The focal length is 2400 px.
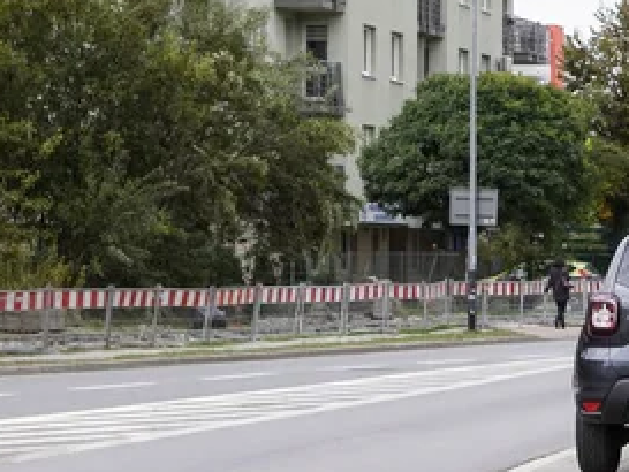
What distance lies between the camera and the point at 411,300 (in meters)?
55.9

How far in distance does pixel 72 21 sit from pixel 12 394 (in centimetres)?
2223

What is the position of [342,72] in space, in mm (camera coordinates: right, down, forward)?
(785, -4639, 68135)

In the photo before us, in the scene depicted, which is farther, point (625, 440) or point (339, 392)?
point (339, 392)

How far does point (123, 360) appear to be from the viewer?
36152mm

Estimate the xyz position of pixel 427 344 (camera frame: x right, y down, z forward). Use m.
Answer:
(2.23, 2.14, 47.69)

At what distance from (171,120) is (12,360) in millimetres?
16410

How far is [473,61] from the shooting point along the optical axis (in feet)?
180

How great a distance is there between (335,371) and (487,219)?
20.0 m

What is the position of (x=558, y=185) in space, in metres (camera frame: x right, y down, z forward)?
(6.84, -1.42, 67.47)

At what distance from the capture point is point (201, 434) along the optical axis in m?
21.0

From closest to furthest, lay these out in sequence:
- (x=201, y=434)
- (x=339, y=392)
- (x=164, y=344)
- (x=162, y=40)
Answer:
(x=201, y=434) < (x=339, y=392) < (x=164, y=344) < (x=162, y=40)

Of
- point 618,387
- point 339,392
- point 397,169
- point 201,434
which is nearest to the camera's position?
point 618,387

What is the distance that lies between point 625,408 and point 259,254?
133ft

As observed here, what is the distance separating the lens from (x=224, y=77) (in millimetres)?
51780

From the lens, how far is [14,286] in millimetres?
42828

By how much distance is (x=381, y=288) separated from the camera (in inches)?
2117

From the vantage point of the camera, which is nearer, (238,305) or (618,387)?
(618,387)

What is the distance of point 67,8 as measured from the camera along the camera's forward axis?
48.3 m

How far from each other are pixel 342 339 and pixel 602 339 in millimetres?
32973

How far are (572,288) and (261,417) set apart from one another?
1713 inches

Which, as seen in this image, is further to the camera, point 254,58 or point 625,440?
point 254,58

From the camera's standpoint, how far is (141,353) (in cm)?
3828
